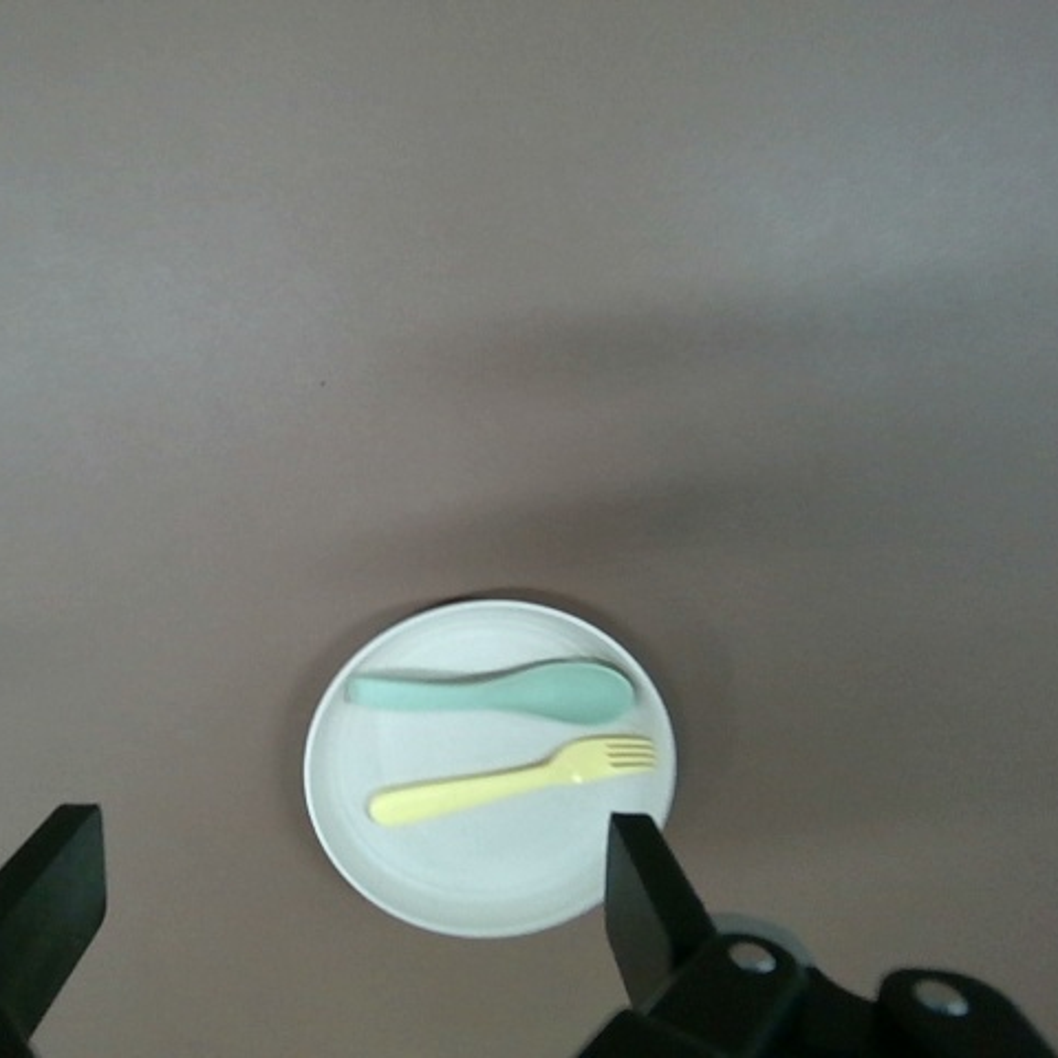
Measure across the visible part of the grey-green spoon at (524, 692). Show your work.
Physical size ≈ 15.3 cm
Opposite edges: (347, 692), (633, 692)
Size in pixels = 633 − 347 = 286 px
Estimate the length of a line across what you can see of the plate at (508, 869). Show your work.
Physical size ≈ 19.9 cm
Opposite edges: (376, 902), (595, 629)
Size in pixels = √((595 − 376)² + (902 − 629)²) = 350 px
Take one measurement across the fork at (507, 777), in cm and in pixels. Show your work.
Physical size ≈ 16.1 cm
Opposite edges: (370, 808), (654, 745)
Size in pixels = √((654 − 370)² + (808 − 745)²) = 291 px
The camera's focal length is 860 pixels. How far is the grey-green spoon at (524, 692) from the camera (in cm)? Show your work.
Distance = focal length × physical size ÷ size in pixels = 860 × 15.3 ÷ 286 = 46.0 cm
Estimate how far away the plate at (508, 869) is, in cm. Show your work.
Distance = focal length × physical size ÷ size in pixels = 860 × 19.9 ÷ 350 = 48.9 cm
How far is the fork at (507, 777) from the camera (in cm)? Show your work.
Distance = focal length × physical size ÷ size in pixels = 860 × 16.1 ÷ 291 = 47.6 cm
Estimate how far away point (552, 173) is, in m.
0.410
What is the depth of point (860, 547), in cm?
45.7
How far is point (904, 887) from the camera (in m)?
0.504
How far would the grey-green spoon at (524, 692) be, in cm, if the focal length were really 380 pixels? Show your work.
Distance = focal length × physical size ÷ size in pixels = 380 × 15.3 ÷ 286 = 20.3 cm
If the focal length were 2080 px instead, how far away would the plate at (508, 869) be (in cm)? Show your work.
Distance = focal length × physical size ÷ size in pixels = 2080 × 19.9 ÷ 350 = 118.3 cm
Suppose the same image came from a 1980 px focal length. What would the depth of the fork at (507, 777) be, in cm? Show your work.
Distance = focal length × physical size ÷ size in pixels = 1980 × 16.1 ÷ 291 = 109.5 cm
